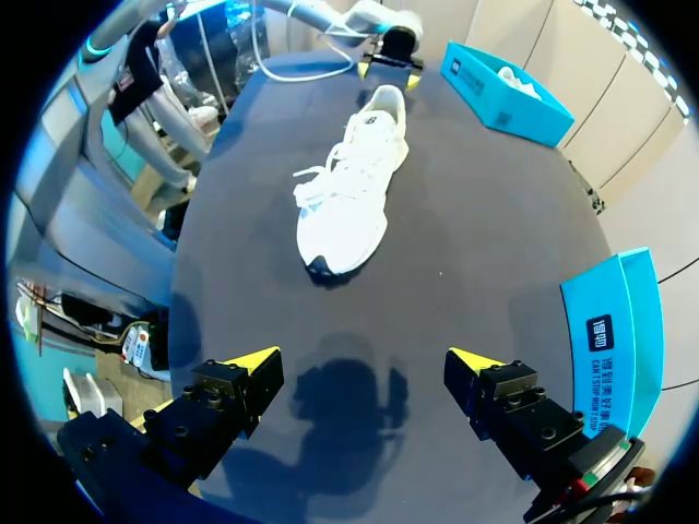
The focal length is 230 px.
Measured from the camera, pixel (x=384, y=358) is 254 millimeters away.
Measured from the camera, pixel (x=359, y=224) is 244 millimeters away.
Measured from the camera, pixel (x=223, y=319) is 254 millimeters away.
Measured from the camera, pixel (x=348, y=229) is 241 millimeters away.
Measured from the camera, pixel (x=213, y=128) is 1486 millimeters away.
